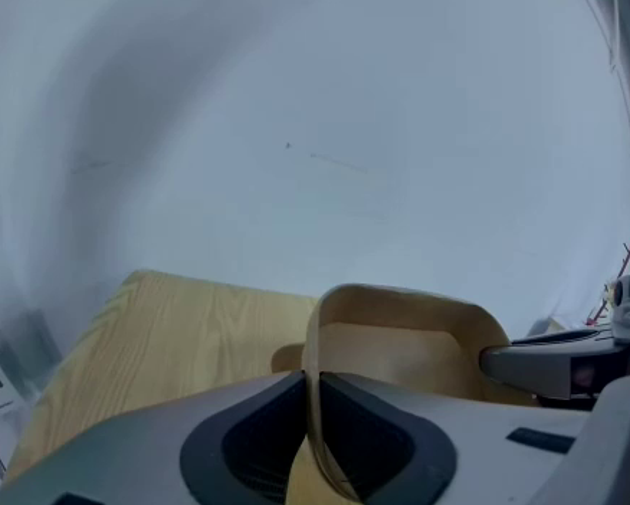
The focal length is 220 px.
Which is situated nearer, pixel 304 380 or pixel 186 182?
pixel 304 380

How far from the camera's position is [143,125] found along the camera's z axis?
0.233 m

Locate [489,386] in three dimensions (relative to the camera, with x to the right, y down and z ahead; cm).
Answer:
(15.0, 11.4, 13.7)

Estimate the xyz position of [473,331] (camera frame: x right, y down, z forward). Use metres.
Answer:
(0.136, 0.067, 0.154)

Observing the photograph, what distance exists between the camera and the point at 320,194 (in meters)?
0.330

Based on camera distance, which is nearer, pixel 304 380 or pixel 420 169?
pixel 304 380

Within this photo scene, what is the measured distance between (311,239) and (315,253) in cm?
2.8

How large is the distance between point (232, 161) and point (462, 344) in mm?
346

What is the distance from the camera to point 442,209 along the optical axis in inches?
15.18

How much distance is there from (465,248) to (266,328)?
0.453 meters

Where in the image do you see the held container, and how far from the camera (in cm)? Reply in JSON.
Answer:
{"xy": [412, 344], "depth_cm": 15.4}

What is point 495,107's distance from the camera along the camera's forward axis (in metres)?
0.319

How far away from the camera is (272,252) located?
0.350 meters

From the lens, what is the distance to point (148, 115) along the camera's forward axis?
23.0cm

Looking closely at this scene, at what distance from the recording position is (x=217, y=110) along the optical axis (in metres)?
0.252

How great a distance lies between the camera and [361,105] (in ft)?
0.943

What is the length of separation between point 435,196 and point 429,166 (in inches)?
2.31

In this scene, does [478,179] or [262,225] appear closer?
[262,225]
